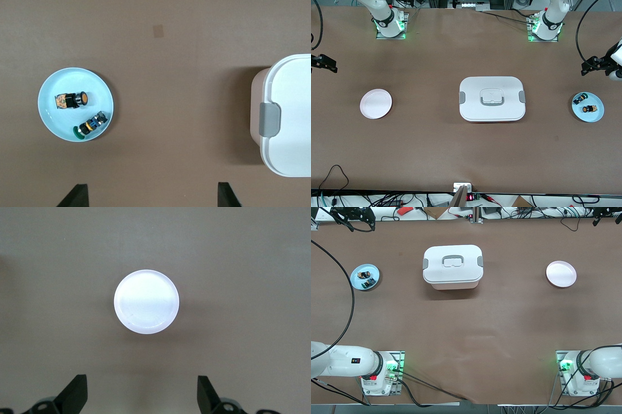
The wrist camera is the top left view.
(1) how wide is the plate located at (51, 118), more than 4 inches? True or false?
Solution: True
